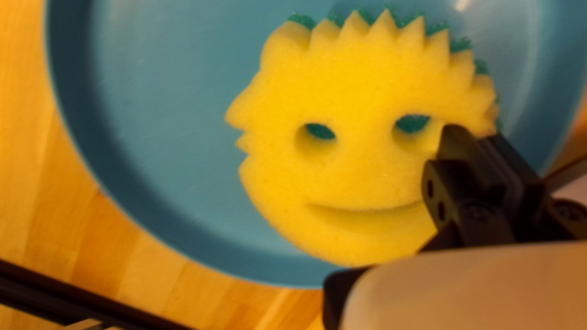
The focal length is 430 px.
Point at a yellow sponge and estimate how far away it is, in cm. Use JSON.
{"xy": [342, 111], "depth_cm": 15.1}
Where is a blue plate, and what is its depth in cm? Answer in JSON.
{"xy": [165, 13], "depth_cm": 21.0}
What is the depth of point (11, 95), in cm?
24.2
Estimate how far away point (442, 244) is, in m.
0.107
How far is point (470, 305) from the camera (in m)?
0.069
